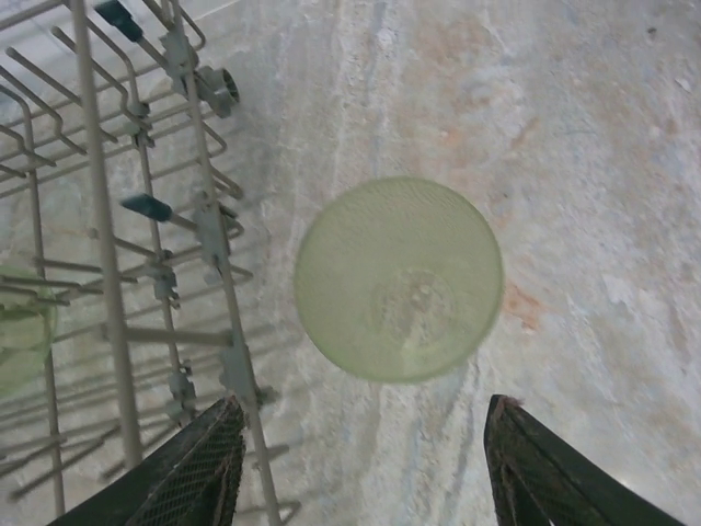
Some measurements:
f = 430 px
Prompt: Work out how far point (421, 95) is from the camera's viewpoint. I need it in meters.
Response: ~0.300 m

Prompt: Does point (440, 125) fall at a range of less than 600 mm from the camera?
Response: Yes

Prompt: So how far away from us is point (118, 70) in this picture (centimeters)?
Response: ~36.0 cm

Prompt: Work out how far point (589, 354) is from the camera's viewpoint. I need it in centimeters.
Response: ~24.5 cm

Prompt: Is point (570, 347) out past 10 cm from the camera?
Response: Yes

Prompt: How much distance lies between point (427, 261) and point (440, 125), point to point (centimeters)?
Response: ~16.4 cm

